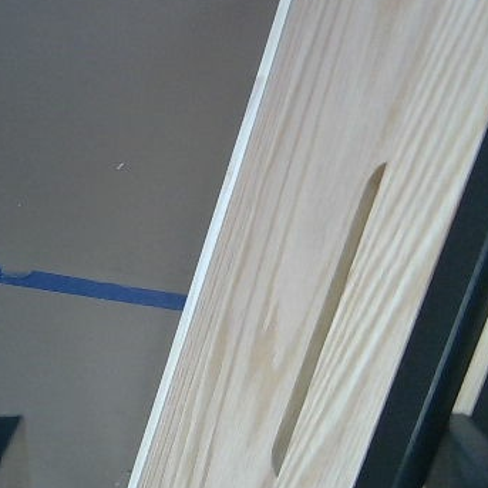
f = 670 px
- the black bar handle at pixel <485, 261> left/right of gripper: right
